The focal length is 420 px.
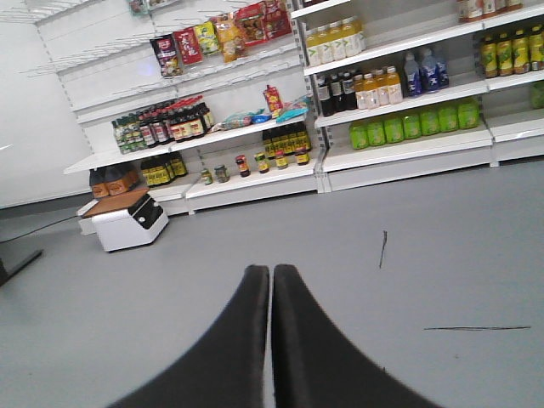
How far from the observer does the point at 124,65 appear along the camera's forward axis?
2880 mm

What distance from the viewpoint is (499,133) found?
85.33 inches

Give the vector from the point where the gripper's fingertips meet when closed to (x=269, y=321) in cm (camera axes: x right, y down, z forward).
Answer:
(0.0, 0.7, 0.1)

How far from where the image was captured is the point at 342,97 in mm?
2391

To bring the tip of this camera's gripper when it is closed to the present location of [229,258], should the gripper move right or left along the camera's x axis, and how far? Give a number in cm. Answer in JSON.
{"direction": "left", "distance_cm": 20.4}

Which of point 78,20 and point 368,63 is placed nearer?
point 368,63

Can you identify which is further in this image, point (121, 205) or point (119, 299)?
point (121, 205)

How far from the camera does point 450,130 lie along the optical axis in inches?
92.91

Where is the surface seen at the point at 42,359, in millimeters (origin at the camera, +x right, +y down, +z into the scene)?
(-983, 724, 1844)

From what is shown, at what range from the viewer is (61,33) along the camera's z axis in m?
2.917

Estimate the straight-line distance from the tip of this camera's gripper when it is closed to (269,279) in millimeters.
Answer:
17

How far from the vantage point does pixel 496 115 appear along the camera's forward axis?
2.390m

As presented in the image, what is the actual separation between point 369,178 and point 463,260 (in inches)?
35.06

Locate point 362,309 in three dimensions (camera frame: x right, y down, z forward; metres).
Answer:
(0.329, 0.413, 1.489)

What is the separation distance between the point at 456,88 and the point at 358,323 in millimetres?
1403

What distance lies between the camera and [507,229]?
5.493 feet

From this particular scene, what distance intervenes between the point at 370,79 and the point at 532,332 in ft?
4.826

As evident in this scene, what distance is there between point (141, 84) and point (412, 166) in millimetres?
1872

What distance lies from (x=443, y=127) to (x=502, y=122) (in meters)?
0.294

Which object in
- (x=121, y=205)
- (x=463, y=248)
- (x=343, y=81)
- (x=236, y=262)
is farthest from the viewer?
(x=121, y=205)

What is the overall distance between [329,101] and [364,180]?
49.9 cm

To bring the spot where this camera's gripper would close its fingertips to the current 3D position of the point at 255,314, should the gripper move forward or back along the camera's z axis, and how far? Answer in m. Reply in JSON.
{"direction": "back", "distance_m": 0.028}

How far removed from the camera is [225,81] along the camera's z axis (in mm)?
2716

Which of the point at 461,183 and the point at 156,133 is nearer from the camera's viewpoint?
the point at 461,183

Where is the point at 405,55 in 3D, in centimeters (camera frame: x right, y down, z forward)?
(74.7, -75.6, 231.9)

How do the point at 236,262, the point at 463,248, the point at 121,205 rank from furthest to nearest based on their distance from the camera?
1. the point at 121,205
2. the point at 236,262
3. the point at 463,248

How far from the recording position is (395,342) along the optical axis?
1313 millimetres
